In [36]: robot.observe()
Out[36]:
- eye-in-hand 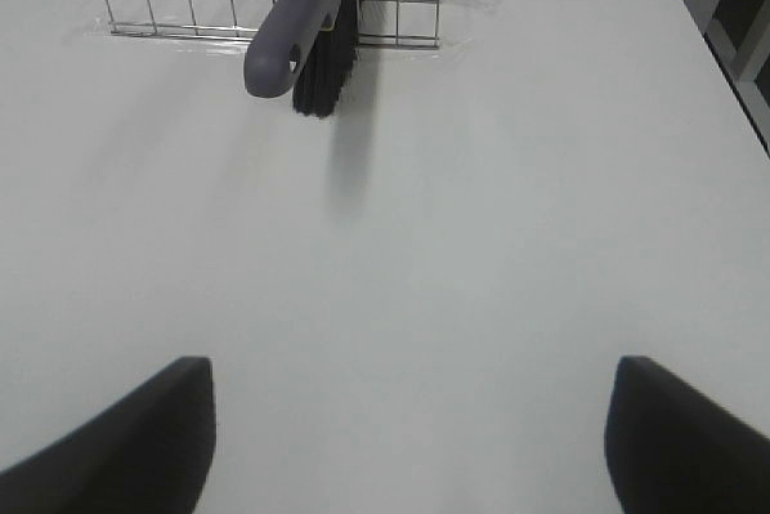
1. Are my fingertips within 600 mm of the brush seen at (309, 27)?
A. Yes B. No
A.
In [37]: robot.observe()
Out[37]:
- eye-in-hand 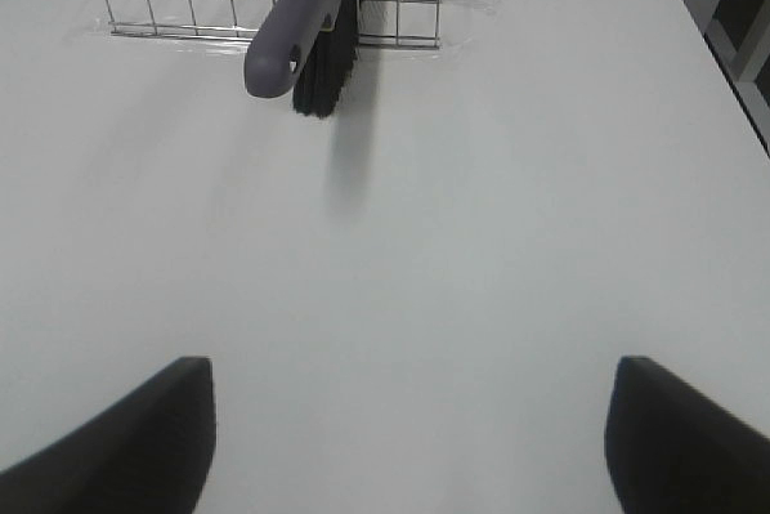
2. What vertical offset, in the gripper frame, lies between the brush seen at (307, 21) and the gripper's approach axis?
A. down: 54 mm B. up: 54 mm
B.
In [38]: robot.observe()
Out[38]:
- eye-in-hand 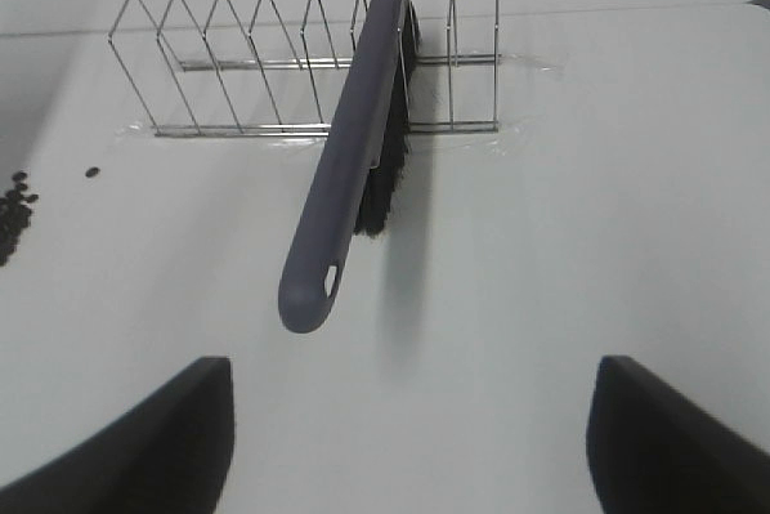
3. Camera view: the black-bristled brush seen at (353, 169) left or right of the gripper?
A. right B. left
B.
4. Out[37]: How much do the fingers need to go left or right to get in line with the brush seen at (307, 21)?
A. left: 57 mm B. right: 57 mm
A.
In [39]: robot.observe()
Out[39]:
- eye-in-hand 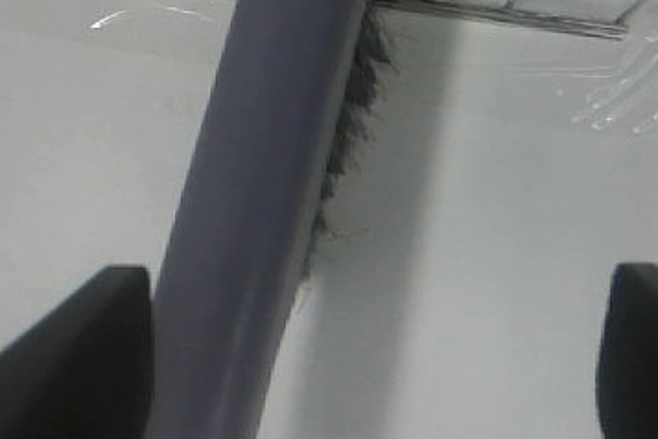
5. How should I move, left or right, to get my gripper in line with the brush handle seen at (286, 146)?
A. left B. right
A.
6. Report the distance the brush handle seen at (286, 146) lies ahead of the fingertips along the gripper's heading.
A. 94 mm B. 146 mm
A.
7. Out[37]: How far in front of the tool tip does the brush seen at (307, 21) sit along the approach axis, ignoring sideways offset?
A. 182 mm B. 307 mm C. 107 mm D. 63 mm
B.
